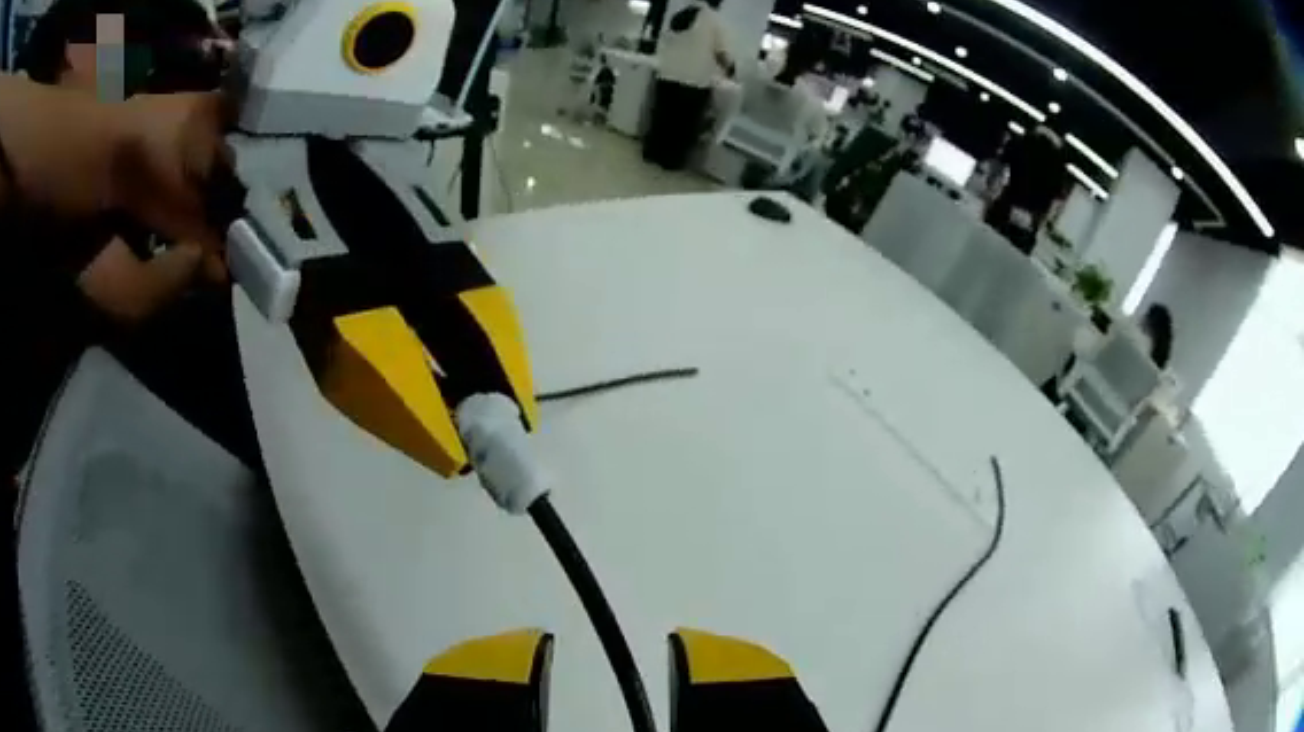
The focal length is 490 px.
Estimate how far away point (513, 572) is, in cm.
30.2
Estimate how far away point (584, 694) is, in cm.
25.3
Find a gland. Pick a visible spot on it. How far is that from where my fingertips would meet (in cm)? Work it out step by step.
Where the fingertips would meet: at (605, 620), depth ≈ 12.5 cm
Gland: at (490, 444), depth ≈ 12.0 cm
Ahead = object depth − fingertip depth = 12.0 − 12.5 = -0.5 cm
Right of the fingertips ≈ -2.9 cm
Down from the fingertips ≈ -5.0 cm
Straight-line distance = √(ahead² + right² + down²) = √((-0.5)² + (-2.9)² + (-5.0)²) = 5.8 cm
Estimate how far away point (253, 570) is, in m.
0.26
